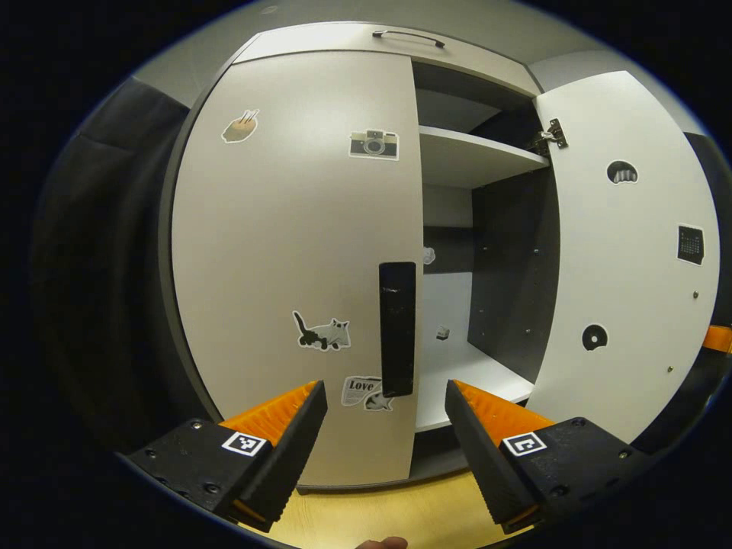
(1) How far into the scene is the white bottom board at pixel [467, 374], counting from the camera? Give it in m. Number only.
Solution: 0.408
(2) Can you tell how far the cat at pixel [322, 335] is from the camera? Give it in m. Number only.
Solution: 0.220
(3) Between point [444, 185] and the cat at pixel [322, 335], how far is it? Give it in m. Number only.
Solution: 0.453
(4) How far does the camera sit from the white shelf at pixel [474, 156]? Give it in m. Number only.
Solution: 0.308
